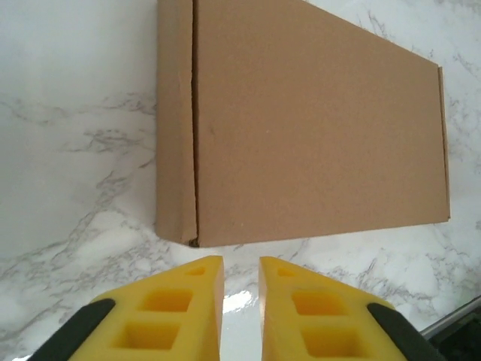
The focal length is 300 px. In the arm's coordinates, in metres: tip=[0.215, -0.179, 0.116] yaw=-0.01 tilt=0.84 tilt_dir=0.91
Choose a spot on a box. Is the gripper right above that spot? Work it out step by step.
Box: pixel (301, 128)
Where the gripper would land: (148, 242)
Gap right in the image ≈ 0.076 m
Gap up in the image ≈ 0.073 m
Image right, in the arm's axes = (cos(yaw), sin(yaw)) = (cos(-0.01), sin(-0.01)) = (1.000, -0.010)
Image up, in the arm's axes = (-sin(yaw), cos(yaw)) = (0.010, 1.000)
Move = gap right * image right + gap up * image up = 0.076 * (1.000, -0.010) + 0.073 * (0.010, 1.000) = (0.077, 0.072) m
Goal = tip + move = (0.215, -0.179) + (0.077, 0.072) = (0.292, -0.107) m
Length of the move = sqrt(0.077^2 + 0.072^2) = 0.105 m
Lined up (within 0.02 m)? 0.105 >= 0.02, so no
